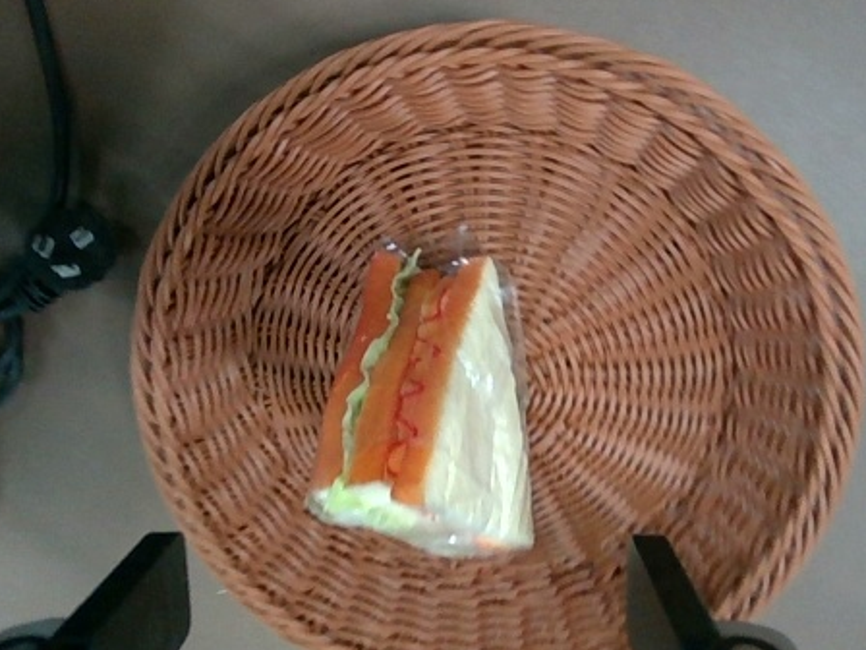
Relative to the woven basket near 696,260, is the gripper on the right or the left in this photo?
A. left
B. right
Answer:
A
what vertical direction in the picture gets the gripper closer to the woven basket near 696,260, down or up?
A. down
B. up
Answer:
B
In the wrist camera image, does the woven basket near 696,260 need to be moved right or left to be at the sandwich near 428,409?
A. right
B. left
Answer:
B
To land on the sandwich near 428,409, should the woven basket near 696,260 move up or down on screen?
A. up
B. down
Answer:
B
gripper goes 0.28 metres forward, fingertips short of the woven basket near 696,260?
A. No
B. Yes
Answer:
A
